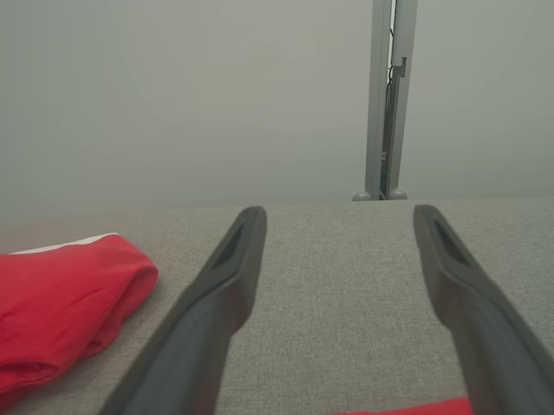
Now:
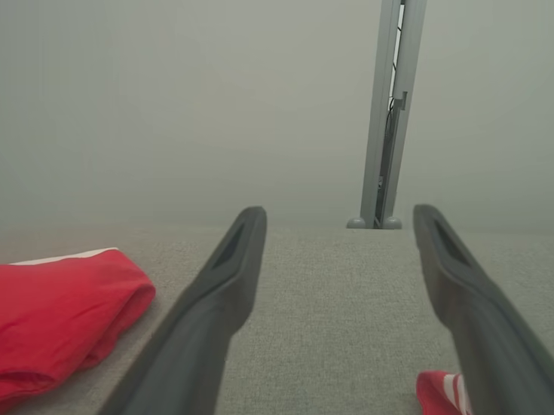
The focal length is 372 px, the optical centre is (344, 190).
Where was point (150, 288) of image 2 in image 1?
[152, 270]
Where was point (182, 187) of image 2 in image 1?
[182, 171]
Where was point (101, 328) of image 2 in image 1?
[103, 312]
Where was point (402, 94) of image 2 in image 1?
[401, 60]
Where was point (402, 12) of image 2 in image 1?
out of view
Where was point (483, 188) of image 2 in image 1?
[489, 154]
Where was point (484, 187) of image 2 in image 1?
[490, 152]
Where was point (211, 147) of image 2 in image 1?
[208, 129]
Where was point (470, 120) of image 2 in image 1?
[473, 83]
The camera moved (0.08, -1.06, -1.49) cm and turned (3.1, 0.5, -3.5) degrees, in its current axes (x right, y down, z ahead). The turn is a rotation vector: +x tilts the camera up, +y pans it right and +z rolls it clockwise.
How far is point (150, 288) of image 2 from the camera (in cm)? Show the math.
Same point in image 1: (152, 270)
Lens distortion: small
With the camera's turn undone = (152, 270) rotated by (-3.1, -0.5, 3.5) degrees = (140, 279)
Disparity in x = 140 - 150 = -10 px
Pixels from centre = 140 - 344 = -204 px
Depth = (focal length × move right - pixels from centre × move ahead) / disparity = (372 × 0.08 - (-204) × (-1.49)) / (-10) = (29.76 - 303.96) / (-10) = -274.2 / (-10) = 27.4 cm
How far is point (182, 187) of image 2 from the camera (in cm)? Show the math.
Same point in image 1: (182, 171)
Lens distortion: small
With the camera's turn undone = (182, 171) rotated by (-3.1, -0.5, 3.5) degrees = (179, 181)
Disparity in y = 181 - 187 = -6 px, too small to triangulate
Depth by eye ≈ 71.5 cm
